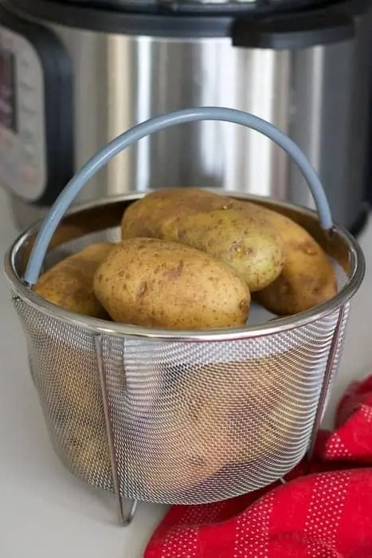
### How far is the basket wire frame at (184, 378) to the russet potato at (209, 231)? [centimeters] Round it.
12 cm.

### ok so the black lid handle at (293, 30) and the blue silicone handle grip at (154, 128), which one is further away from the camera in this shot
The black lid handle.

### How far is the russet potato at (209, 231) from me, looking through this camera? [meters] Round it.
0.89 m.

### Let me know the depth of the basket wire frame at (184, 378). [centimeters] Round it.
81 cm.

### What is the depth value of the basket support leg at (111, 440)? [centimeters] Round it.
84 cm.

